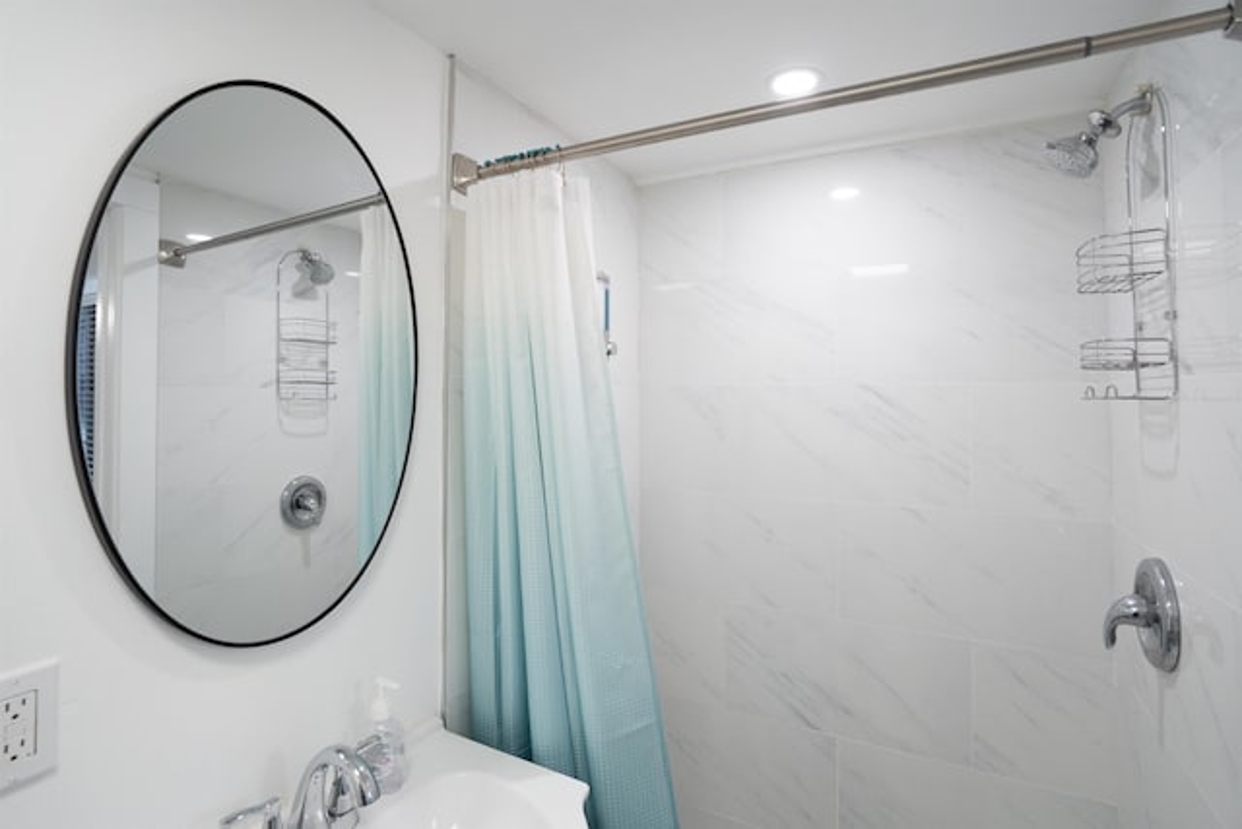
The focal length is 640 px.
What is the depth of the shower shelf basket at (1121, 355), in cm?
144.3
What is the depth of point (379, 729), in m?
1.20
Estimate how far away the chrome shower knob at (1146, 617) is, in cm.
128.1
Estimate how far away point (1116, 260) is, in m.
1.41
